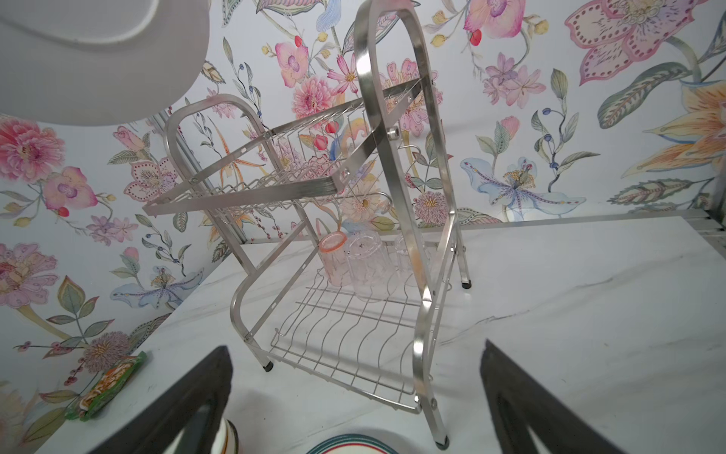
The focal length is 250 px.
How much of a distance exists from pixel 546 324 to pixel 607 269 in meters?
0.14

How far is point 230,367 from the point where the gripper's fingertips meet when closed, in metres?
0.04

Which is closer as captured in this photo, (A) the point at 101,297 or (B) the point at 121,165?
(A) the point at 101,297

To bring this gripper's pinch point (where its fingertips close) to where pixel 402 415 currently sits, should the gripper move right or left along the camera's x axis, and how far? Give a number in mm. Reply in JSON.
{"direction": "right", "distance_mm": 66}

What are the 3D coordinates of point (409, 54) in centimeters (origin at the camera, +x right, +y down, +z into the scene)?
(10.8, -29.0, 49.1)

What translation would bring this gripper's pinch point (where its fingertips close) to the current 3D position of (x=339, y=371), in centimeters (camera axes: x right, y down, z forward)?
(-2.2, 18.7, 31.8)

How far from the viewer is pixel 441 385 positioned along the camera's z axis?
345 millimetres

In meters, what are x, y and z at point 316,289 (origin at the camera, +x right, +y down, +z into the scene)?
(-0.085, 0.162, 0.591)

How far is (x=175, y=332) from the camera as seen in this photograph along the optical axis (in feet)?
2.13

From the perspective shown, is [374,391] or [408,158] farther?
[408,158]

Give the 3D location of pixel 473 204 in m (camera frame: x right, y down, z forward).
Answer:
(0.285, -0.024, 0.601)

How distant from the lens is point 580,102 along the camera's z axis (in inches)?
17.05

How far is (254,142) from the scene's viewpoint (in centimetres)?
45.7

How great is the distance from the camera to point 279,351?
487mm

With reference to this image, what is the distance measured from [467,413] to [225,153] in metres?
0.83

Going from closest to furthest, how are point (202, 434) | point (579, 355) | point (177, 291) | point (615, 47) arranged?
point (202, 434) → point (579, 355) → point (615, 47) → point (177, 291)

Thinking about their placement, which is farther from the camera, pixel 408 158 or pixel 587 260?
pixel 408 158

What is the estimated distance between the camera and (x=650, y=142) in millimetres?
426

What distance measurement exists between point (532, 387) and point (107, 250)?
36.14 inches

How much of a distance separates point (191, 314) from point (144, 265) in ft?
0.67

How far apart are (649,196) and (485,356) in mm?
621

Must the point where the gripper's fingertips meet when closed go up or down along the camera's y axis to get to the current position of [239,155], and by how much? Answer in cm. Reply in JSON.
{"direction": "up", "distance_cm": 14.4}

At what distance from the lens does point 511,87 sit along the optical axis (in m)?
0.46

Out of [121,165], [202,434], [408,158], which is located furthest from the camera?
[121,165]

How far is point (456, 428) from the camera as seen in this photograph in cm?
30.2

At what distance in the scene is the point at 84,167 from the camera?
0.64 meters

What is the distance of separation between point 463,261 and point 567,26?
0.38 meters
